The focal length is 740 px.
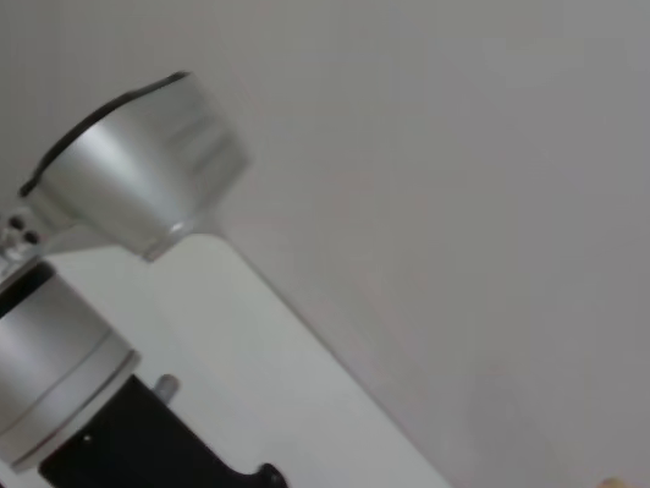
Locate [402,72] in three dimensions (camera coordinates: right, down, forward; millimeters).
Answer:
(52, -115, 498)

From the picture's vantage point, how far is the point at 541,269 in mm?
440

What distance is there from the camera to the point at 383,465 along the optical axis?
0.53m

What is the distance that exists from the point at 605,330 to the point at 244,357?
0.30 metres

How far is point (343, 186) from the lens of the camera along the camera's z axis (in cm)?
57.9

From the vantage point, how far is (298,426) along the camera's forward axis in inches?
21.62

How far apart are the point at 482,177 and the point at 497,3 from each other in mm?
104

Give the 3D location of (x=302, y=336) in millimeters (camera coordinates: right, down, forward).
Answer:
(-20, 81, 643)

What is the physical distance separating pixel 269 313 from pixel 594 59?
0.37 meters

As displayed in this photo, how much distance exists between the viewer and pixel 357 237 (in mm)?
578

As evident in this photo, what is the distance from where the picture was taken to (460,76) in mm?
460

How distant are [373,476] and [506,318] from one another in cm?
15.1

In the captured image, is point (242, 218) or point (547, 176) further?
point (242, 218)

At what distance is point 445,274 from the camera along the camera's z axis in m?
0.51

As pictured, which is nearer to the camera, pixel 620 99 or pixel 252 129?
pixel 620 99

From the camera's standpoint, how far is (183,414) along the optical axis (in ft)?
1.77

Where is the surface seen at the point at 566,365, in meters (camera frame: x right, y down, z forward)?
(0.143, 0.072, 0.435)

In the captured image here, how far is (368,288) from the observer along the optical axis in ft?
1.90

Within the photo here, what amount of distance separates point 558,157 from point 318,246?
0.838 feet

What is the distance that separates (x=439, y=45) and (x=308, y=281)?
10.07 inches
